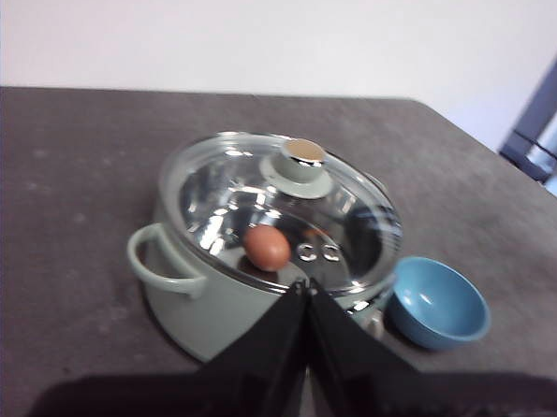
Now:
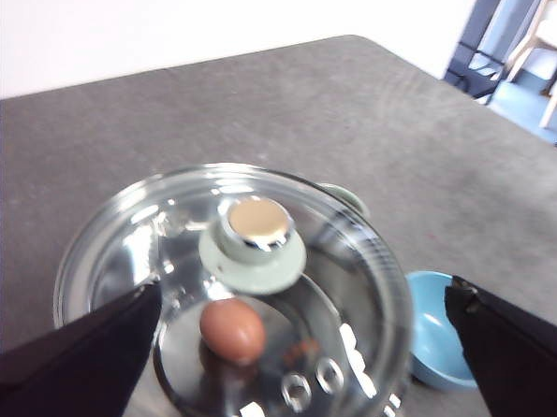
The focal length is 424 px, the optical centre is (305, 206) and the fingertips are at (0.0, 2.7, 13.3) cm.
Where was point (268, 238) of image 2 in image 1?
[309, 160]
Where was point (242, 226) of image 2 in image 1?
[293, 151]
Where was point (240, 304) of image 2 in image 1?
[274, 229]
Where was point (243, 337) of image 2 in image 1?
[274, 250]
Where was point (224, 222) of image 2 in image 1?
[281, 148]
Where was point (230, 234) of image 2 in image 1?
[284, 153]
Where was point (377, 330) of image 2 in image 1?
[375, 259]
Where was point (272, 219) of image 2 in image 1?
[314, 153]
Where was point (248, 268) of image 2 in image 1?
[290, 181]
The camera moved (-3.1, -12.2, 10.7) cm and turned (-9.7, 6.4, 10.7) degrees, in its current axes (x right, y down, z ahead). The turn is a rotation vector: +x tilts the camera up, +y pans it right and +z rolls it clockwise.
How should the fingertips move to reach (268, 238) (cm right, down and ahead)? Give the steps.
Match in image 1: (309, 160)
Lens distortion: small
Corrected for the turn = (309, 160) rotated by (9.7, -6.4, -10.7) degrees = (245, 90)
Disparity in y = 90 - 238 = -148 px
Pixels from centre = 90 - 206 = -116 px
Depth = (focal length * move down - pixels from centre * move ahead) / disparity = (424 * (-12.2) - (-116) * 10.7) / (-148) = (-5172.8 - (-1241.2)) / (-148) = -3931.6 / (-148) = 26.6 cm
Right of the camera = (x - centre x) * depth / focal length = (268 - 305) * 26.6 / 424 = -2.3 cm
Down from the camera = (y - centre y) * depth / focal length = (238 - 206) * 26.6 / 424 = 2.0 cm
From the fingertips = (right, down, depth) - fingertips = (-2.3, 2.0, 26.6) - (0.0, 2.7, 13.3) = (-2.3, -0.7, 13.3) cm
Is that point where the fingertips would close? no
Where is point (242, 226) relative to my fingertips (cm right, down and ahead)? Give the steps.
Match in image 1: (293, 151)
Lens distortion: small
Corrected for the turn = (293, 151) rotated by (9.7, -6.4, -10.7) degrees = (227, 83)
Disparity in y = 83 - 226 = -143 px
Pixels from centre = 83 - 206 = -123 px
Depth = (focal length * move down - pixels from centre * move ahead) / disparity = (424 * (-12.2) - (-123) * 10.7) / (-143) = (-5172.8 - (-1316.1)) / (-143) = -3856.7 / (-143) = 27.0 cm
Right of the camera = (x - centre x) * depth / focal length = (242 - 305) * 27.0 / 424 = -4.0 cm
Down from the camera = (y - centre y) * depth / focal length = (226 - 206) * 27.0 / 424 = 1.3 cm
From the fingertips = (right, down, depth) - fingertips = (-4.0, 1.3, 27.0) - (0.0, 2.7, 13.3) = (-4.0, -1.4, 13.7) cm
Is that point where the fingertips would close? no
